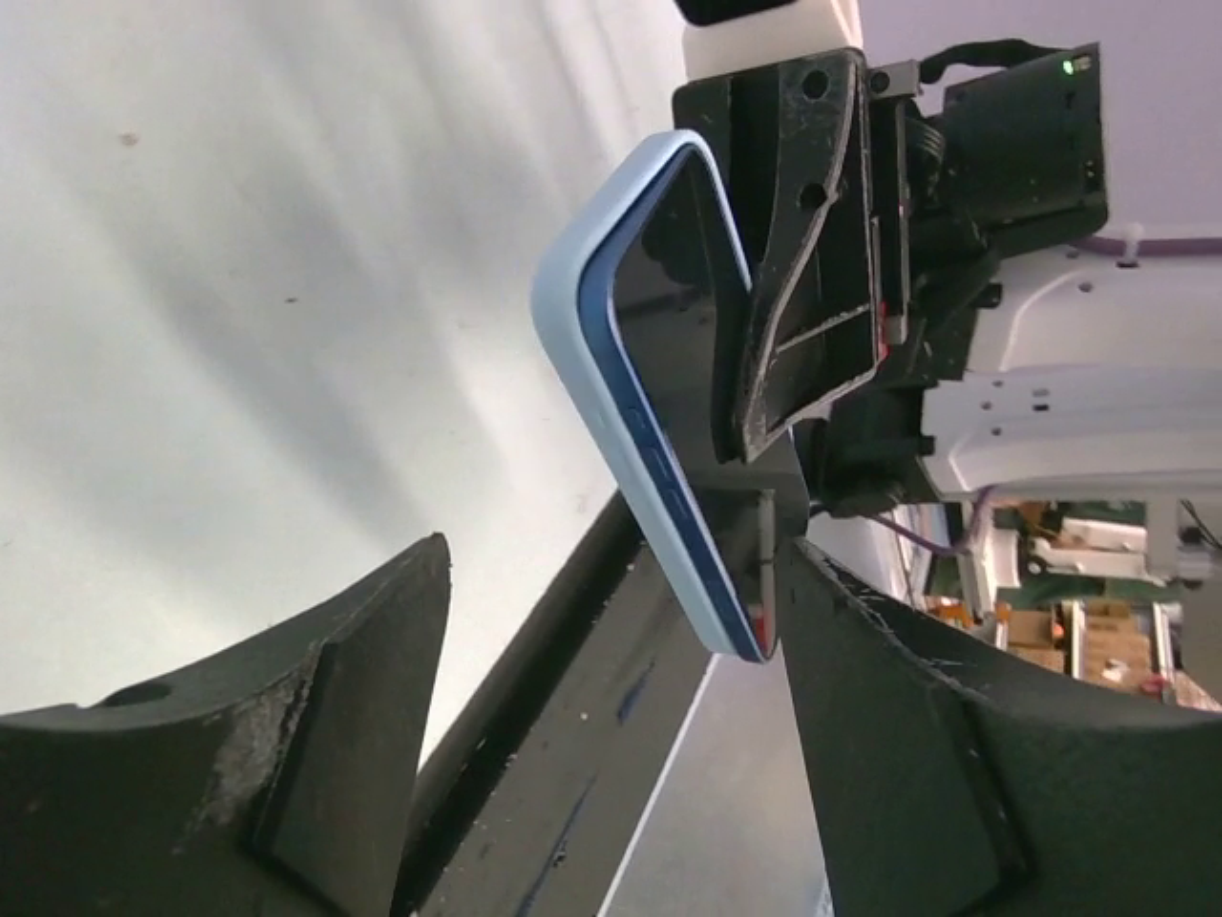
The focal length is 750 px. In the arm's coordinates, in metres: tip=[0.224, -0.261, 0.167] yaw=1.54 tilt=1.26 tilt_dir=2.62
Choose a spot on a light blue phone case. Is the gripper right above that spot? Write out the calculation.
Light blue phone case: pixel (558, 281)
Where the gripper would land: (202, 555)
Gap right in the picture ~ -0.010 m (measured parallel to the ground, though from here the point appears right of the landing spot)
Gap up in the picture ~ 0.055 m
Picture right, in the arm's axes = (cos(yaw), sin(yaw)) = (cos(1.54), sin(1.54)) = (0.031, 1.000)
Picture up, in the arm's axes = (-sin(yaw), cos(yaw)) = (-1.000, 0.031)
Move = gap right * picture right + gap up * picture up = -0.010 * (0.031, 1.000) + 0.055 * (-1.000, 0.031) = (-0.055, -0.008) m
Target = tip + move = (0.224, -0.261) + (-0.055, -0.008) = (0.169, -0.269) m
Length of the move = sqrt((-0.055)**2 + (-0.008)**2) = 0.056 m
Lined up (within 0.02 m)? 0.056 >= 0.02, so no
